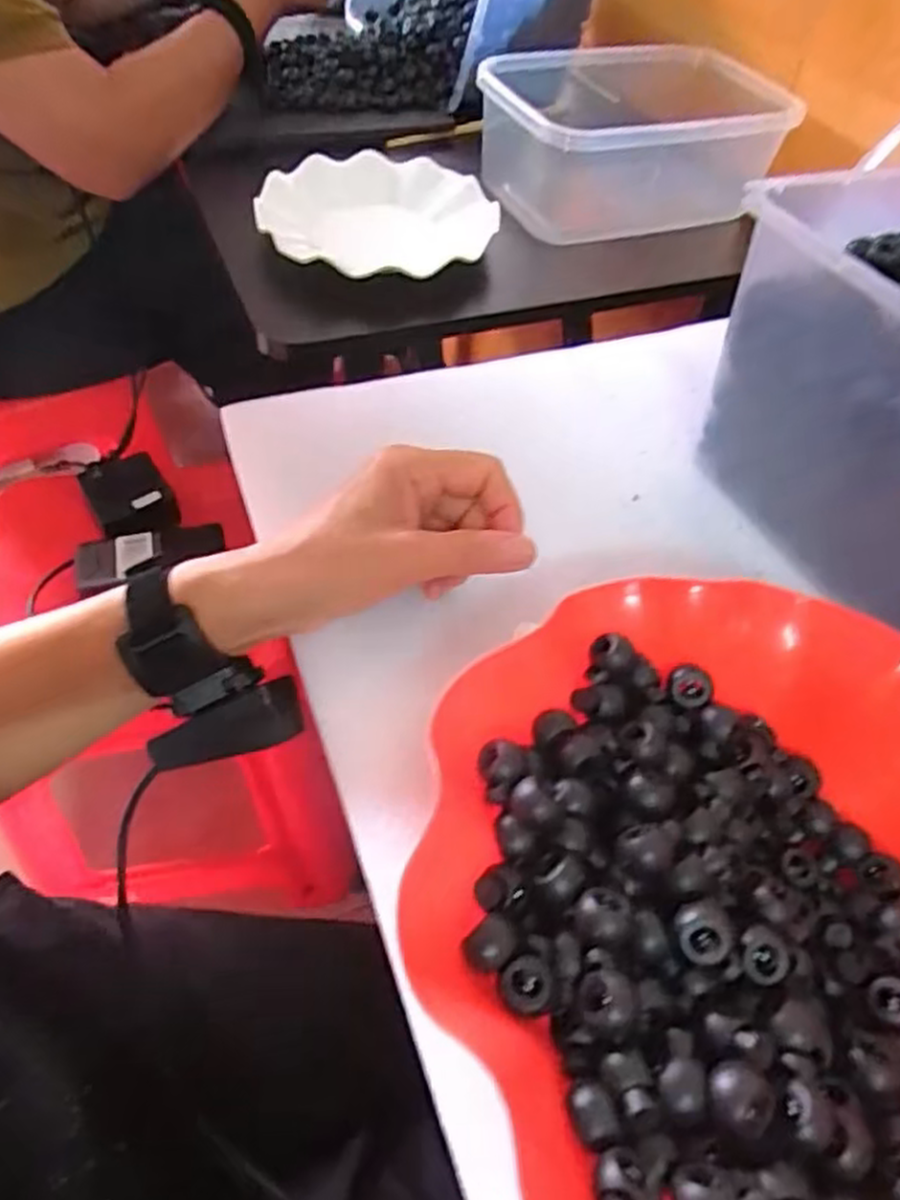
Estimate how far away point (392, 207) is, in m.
0.595
